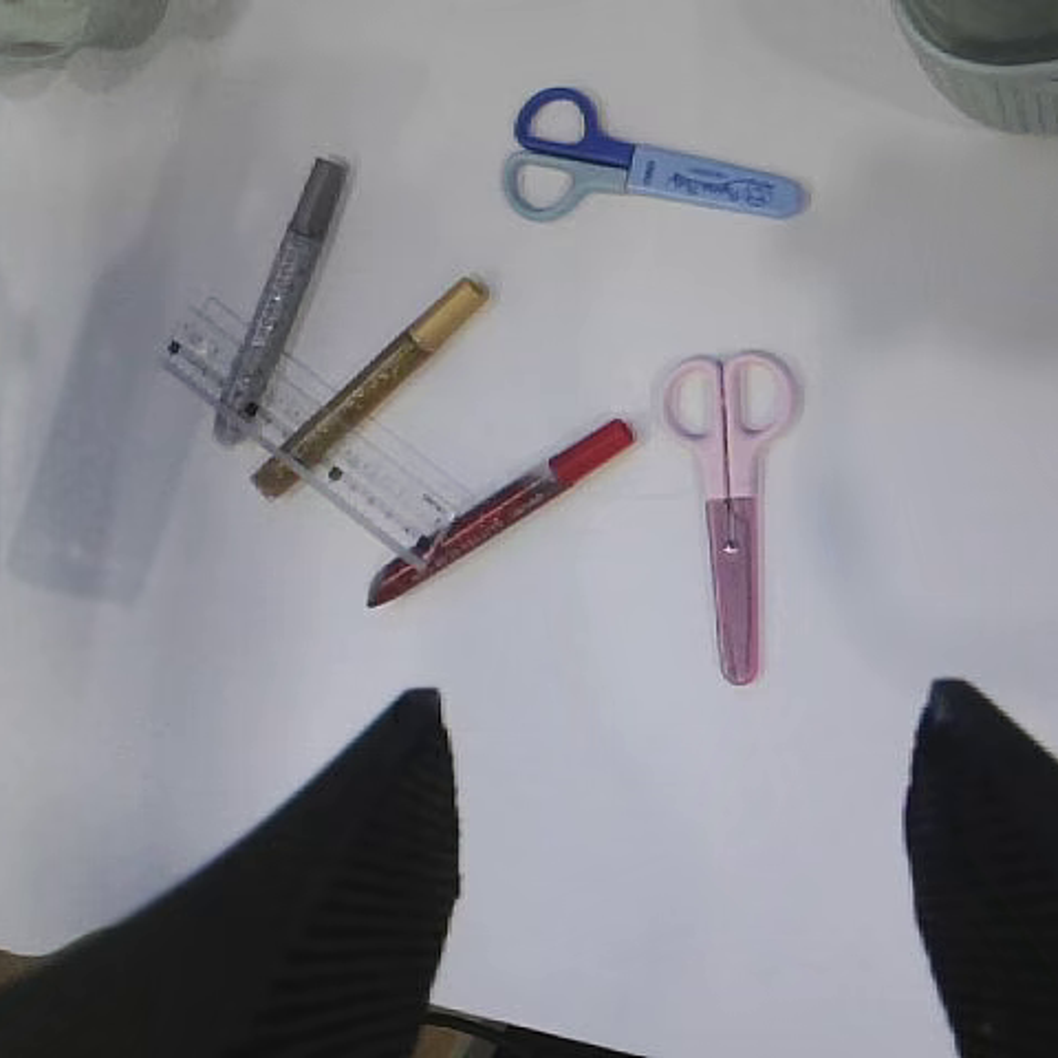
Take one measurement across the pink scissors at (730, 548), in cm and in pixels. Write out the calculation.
True size ≈ 12.2 cm
Edge pixels: (730, 358), (730, 682)
Apparent size = 682 - 358 = 324 px
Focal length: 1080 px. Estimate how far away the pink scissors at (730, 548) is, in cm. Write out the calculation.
Distance from the camera = focal length × true size / apparent size = 1080 × 12.2 / 324 = 40.7 cm
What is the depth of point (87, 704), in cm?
50.6
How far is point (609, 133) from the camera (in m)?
0.431
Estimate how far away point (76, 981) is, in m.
0.067
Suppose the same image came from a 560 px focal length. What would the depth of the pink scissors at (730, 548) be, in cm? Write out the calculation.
Distance from the camera = focal length × true size / apparent size = 560 × 12.2 / 324 = 21.1 cm
